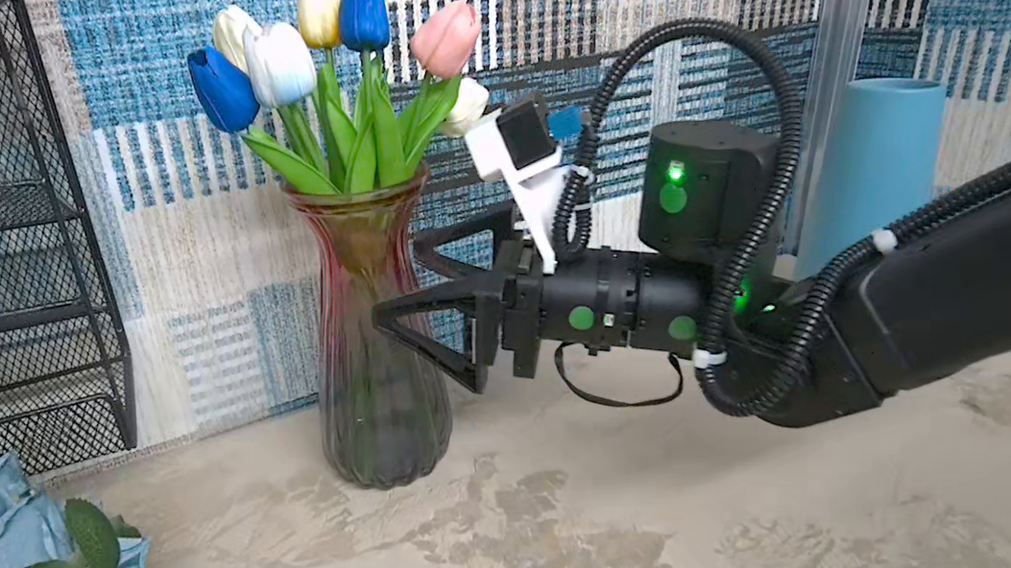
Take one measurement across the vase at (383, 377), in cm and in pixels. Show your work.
Actual size ≈ 20.6 cm
Opposite edges: (356, 194), (399, 484)
Size in the image = sqrt((399 - 356)^2 + (484 - 194)^2) = 293 px
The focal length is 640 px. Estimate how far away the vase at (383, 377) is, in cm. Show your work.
Distance = focal length * actual size / size in the image = 640 * 20.6 / 293 = 45.0 cm
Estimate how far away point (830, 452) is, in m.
0.489
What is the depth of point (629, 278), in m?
0.384
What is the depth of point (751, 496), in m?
0.455
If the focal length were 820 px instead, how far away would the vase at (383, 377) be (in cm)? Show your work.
Distance = focal length * actual size / size in the image = 820 * 20.6 / 293 = 57.7 cm
